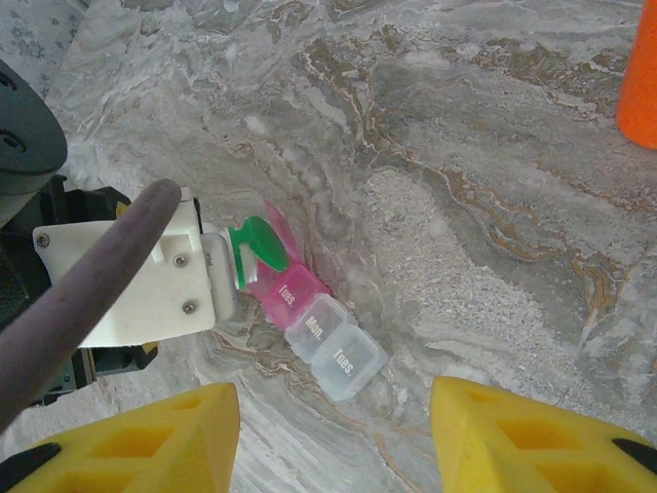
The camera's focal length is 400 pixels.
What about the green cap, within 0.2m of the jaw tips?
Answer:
Yes
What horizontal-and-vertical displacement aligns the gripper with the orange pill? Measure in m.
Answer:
Right 0.152m / up 0.053m
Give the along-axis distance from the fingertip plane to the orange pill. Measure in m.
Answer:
0.138m
